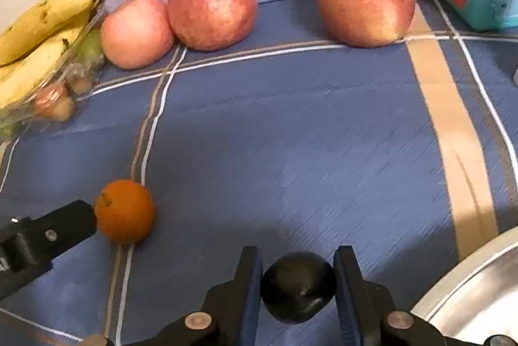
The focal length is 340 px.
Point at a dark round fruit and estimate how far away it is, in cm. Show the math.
Pixel: (300, 282)
Edge pixels: (274, 261), (320, 310)
Size in pixels = sqrt((320 - 274)**2 + (310 - 261)**2) = 67 px
Real size ~ 2.2 cm
Distance from the camera = focal length * real size / size in pixels = 340 * 2.2 / 67 = 11.2 cm
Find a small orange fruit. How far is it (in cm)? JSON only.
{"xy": [126, 212], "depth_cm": 17.9}
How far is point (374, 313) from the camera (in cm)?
8.0
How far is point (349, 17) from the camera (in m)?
0.219
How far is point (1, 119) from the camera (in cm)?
25.1
